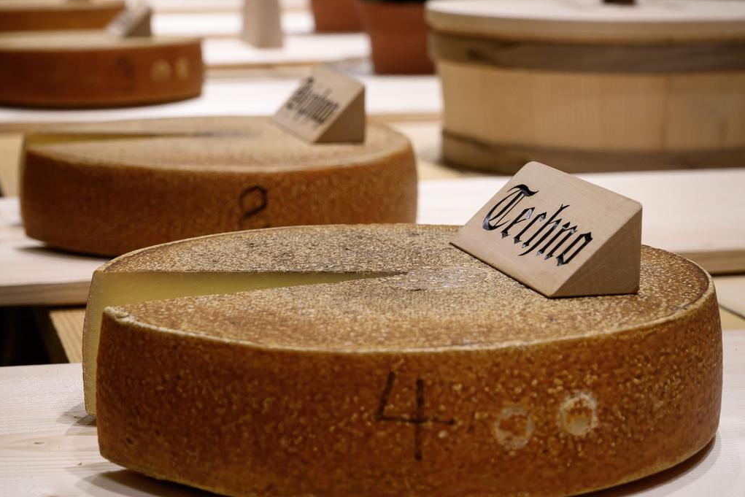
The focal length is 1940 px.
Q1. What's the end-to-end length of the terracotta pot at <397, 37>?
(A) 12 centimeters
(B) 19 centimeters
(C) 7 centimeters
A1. A

